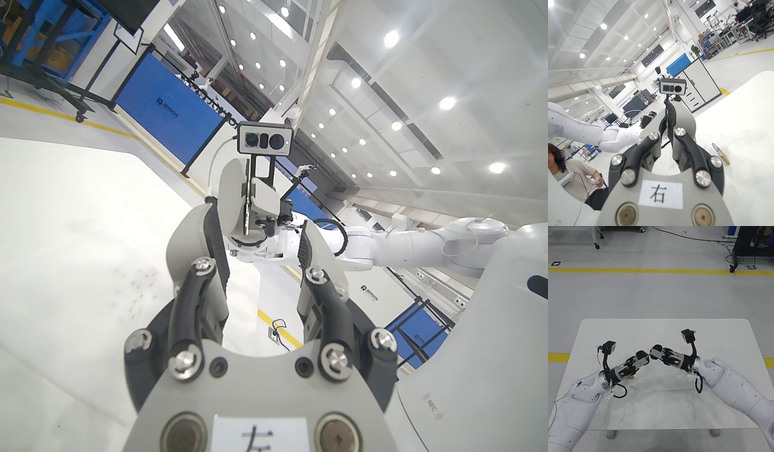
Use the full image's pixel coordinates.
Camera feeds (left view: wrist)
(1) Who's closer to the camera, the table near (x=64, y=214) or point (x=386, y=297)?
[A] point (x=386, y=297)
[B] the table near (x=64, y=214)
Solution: B
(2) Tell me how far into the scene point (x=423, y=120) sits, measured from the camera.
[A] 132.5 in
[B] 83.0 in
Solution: A
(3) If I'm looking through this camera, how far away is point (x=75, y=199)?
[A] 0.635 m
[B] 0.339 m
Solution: B
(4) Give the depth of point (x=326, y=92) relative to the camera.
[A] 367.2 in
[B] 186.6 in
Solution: B
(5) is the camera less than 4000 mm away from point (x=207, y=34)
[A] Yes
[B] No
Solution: B
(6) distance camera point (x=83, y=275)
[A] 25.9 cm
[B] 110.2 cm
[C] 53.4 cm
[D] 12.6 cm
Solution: A
